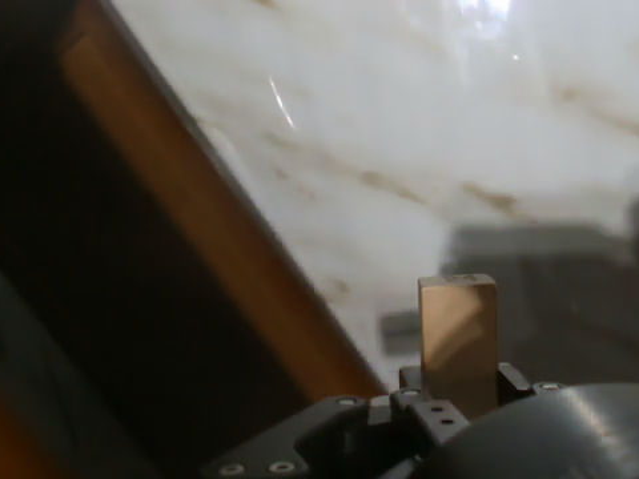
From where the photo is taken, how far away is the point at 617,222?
0.39 m

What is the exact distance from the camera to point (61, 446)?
20.2 centimetres

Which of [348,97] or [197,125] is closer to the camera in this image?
[348,97]

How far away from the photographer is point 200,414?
491 millimetres

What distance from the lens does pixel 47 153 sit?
1.496 feet

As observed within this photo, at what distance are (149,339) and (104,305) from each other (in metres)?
0.04

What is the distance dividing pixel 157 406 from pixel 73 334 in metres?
0.09

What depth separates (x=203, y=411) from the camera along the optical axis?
489 millimetres

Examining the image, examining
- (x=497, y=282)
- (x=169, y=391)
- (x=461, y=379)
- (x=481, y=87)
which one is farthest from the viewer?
(x=169, y=391)

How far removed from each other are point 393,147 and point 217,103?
0.13m

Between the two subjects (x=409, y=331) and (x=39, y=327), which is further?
(x=39, y=327)

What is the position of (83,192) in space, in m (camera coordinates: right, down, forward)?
(-0.174, -0.035, 0.458)

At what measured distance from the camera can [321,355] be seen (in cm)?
45.2

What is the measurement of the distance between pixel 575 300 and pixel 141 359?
0.33 metres

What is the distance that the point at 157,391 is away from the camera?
0.49 m

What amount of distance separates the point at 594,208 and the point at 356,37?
0.20m

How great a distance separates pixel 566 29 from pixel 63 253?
0.39 metres

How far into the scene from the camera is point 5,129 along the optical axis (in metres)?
0.46

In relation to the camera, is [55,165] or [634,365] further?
[55,165]

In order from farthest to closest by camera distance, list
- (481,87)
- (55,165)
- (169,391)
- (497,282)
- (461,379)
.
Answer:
(169,391)
(55,165)
(497,282)
(481,87)
(461,379)

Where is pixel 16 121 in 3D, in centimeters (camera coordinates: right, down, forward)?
(-22.0, -8.6, 45.4)

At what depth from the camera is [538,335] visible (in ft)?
1.40

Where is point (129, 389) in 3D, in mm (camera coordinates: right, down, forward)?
(-153, 121, 498)
